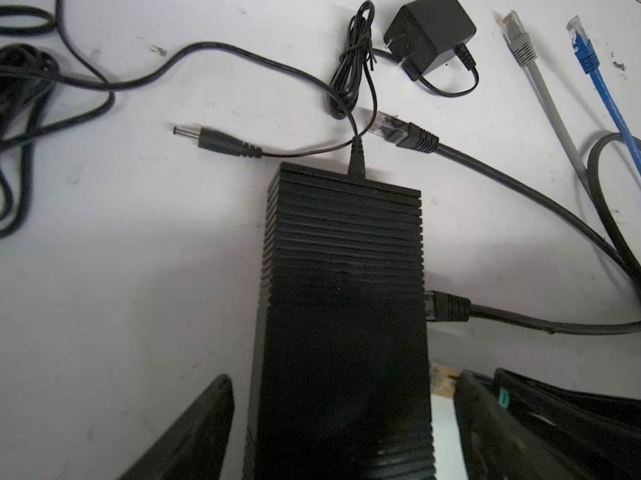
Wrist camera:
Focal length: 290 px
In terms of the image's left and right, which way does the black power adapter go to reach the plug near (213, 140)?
Left.

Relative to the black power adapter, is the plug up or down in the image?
Down.

